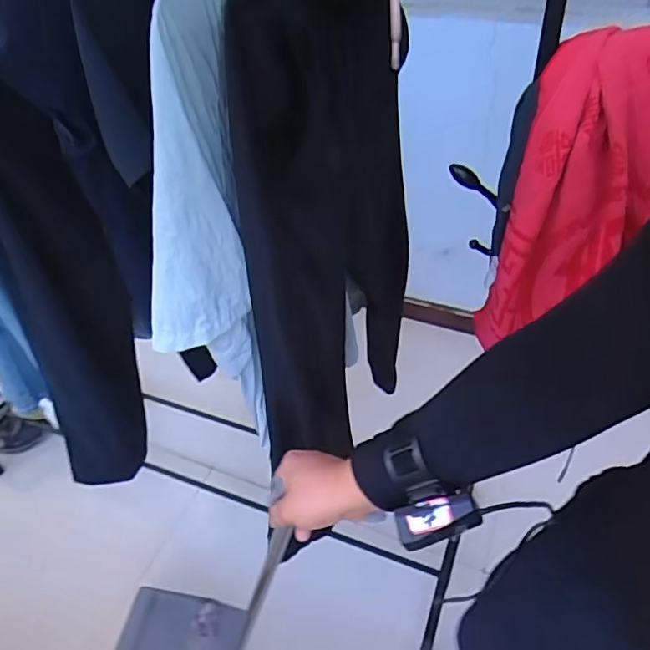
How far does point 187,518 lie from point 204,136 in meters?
1.536

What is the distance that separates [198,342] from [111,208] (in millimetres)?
220

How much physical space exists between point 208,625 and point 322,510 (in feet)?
2.304

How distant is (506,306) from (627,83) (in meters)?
0.248

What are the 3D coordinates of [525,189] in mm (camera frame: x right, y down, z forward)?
(206, -140, 583)

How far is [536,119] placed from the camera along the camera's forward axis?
0.571 meters

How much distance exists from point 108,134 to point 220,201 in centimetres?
13.6

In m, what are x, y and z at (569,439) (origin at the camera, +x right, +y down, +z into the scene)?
(0.191, 0.089, 0.443)

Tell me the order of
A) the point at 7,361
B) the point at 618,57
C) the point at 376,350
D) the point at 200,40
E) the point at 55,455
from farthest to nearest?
the point at 55,455, the point at 376,350, the point at 7,361, the point at 618,57, the point at 200,40

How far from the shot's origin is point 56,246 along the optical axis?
0.762 metres

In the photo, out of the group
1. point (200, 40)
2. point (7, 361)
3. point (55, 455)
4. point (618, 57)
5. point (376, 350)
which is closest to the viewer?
point (200, 40)

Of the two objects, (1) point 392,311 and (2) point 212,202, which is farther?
(1) point 392,311

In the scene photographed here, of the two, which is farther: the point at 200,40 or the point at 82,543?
the point at 82,543

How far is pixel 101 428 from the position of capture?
3.606 ft

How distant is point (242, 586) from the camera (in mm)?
1831

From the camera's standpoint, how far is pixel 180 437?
1.672 meters

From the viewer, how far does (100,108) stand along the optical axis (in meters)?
0.542

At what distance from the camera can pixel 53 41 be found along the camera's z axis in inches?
21.06

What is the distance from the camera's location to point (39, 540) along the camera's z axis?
5.946 feet

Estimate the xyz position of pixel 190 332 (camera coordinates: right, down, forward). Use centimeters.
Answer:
(-14.9, 0.9, 62.7)

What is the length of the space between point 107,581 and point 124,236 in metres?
1.401

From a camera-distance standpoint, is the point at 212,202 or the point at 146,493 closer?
the point at 212,202

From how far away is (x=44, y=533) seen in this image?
5.913 feet
